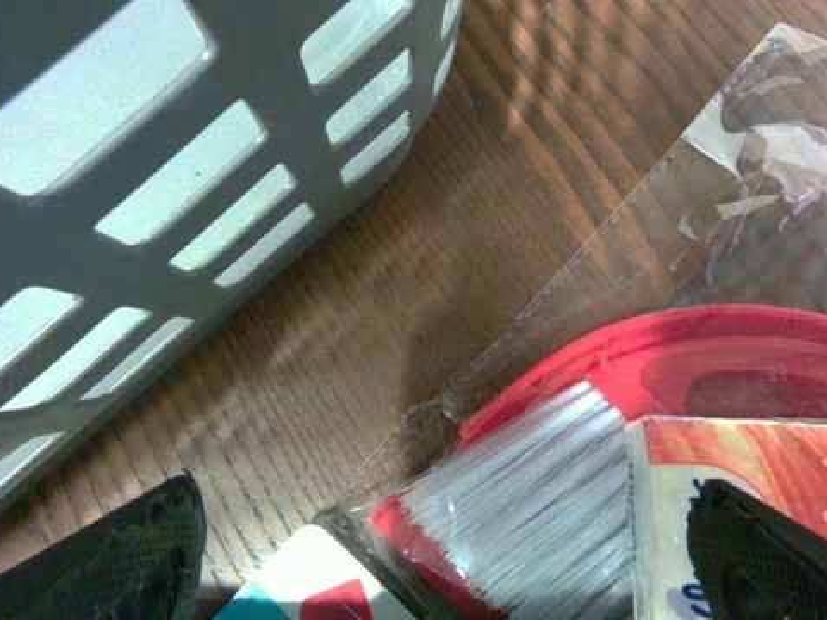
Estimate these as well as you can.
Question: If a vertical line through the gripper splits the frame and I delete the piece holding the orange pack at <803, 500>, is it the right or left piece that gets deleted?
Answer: Right

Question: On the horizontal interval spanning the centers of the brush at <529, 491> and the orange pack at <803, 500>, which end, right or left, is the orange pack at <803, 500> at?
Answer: Right

